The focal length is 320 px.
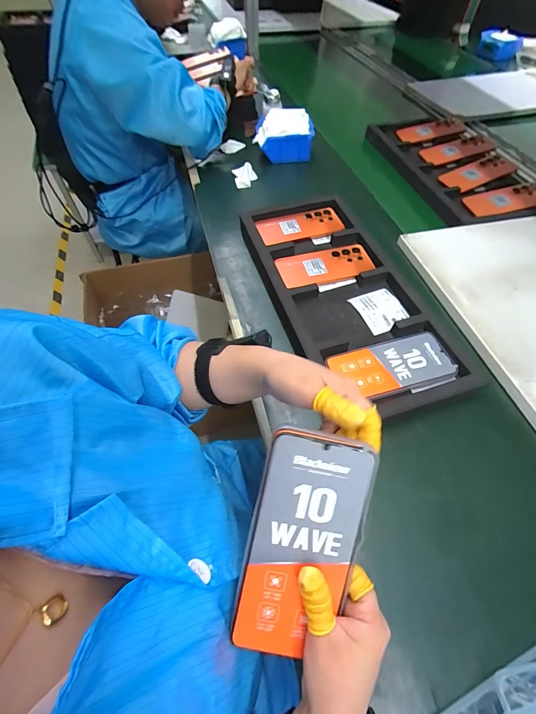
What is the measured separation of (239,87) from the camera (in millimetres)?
860

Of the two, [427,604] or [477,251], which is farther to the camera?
[477,251]

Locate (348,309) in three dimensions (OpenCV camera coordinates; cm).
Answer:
(13.6, -7.9, 54.3)

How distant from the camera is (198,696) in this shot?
19.5cm

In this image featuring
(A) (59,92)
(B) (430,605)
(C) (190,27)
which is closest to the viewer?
(B) (430,605)

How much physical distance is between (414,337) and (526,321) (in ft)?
0.62

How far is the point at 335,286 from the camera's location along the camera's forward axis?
22.42 inches

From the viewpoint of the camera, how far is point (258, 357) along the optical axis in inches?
11.93

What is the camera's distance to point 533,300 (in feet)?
1.75

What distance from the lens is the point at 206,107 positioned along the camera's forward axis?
0.72 metres

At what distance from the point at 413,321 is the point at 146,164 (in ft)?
2.83

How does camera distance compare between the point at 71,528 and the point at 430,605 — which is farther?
the point at 430,605

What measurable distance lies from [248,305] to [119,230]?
728 mm

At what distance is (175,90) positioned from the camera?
0.68 metres

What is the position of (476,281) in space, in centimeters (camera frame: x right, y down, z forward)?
(35.9, -12.9, 55.6)

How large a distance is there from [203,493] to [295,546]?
0.09 m

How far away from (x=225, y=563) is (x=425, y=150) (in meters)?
1.04

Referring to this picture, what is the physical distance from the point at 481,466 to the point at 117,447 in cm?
40.9

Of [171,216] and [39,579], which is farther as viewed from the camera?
[171,216]

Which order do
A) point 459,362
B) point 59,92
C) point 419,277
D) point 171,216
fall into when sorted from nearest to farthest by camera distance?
point 459,362 → point 419,277 → point 59,92 → point 171,216

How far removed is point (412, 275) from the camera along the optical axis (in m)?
0.56

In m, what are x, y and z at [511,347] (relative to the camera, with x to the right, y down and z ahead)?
(0.359, -0.014, 0.475)

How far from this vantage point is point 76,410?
0.22m
